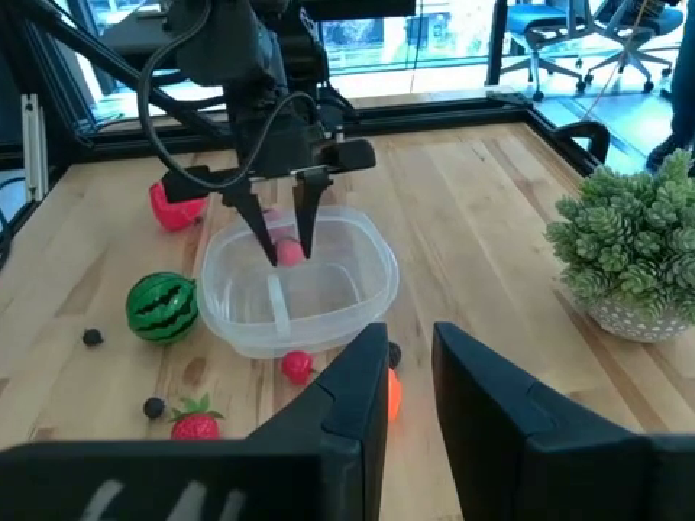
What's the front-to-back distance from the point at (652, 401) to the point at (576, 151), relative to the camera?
30.1 centimeters
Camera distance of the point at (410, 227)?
54.3 centimeters
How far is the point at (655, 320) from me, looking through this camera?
33.7 centimeters
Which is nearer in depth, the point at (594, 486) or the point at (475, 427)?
The point at (594, 486)
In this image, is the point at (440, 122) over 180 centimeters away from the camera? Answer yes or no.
No
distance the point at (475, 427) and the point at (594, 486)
3.2 centimeters
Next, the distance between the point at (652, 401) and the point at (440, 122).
54.5 centimeters
